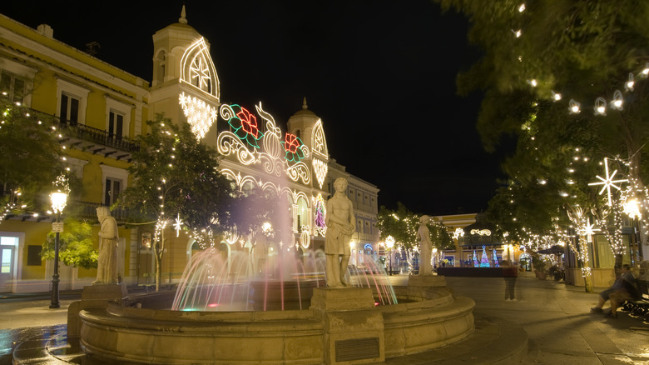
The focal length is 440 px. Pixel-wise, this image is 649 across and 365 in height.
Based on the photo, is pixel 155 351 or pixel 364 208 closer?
pixel 155 351

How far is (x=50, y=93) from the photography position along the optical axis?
78.3 feet

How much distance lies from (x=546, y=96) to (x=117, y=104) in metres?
27.5

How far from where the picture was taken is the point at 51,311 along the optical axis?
15.2 m

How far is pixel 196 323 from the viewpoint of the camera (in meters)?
6.69

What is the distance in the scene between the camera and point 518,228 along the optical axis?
1421 inches

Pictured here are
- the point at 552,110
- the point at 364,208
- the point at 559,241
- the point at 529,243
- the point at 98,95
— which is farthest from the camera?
the point at 364,208

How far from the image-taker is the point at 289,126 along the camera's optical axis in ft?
148

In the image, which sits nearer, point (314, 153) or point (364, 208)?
point (314, 153)

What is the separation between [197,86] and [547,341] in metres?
27.3

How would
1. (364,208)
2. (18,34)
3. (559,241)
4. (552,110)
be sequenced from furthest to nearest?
(364,208) > (559,241) > (18,34) > (552,110)

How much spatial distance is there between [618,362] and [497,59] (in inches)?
215

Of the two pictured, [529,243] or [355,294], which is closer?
[355,294]

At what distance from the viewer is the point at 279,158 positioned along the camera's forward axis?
39.0 metres

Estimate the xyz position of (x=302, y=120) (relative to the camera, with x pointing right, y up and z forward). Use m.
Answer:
(-2.22, 6.23, 44.16)

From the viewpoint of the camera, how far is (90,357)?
7332mm

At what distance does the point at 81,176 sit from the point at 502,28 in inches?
1004

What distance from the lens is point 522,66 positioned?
504cm

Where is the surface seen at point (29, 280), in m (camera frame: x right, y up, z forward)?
(-15.35, -5.09, 22.86)

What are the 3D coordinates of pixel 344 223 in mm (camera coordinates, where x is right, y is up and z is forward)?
(350, -707, 7543)

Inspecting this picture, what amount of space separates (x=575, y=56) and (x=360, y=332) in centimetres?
451

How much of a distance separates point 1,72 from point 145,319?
17940mm

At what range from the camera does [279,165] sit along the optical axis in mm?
39094
